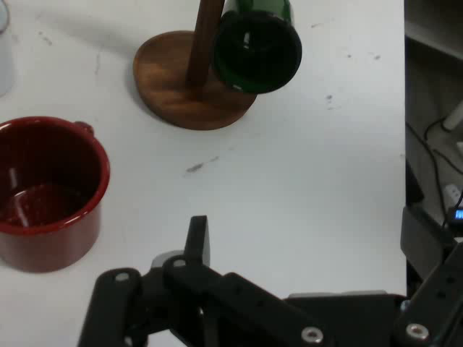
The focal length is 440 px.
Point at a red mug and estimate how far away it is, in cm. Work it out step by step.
Position in the image: (53, 160)
Edge pixels: (54, 118), (54, 270)
Apparent size = 270 - 118 = 152 px
Actual size ~ 12.4 cm
Depth = focal length * actual size / apparent size = 440 * 12.4 / 152 = 35.9 cm
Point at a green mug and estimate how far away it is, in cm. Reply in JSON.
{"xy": [257, 46], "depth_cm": 50.2}
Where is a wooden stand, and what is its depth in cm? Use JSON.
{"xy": [179, 87], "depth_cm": 49.4}
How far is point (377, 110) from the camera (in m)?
0.581
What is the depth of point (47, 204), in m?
0.390
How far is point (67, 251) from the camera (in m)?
0.349
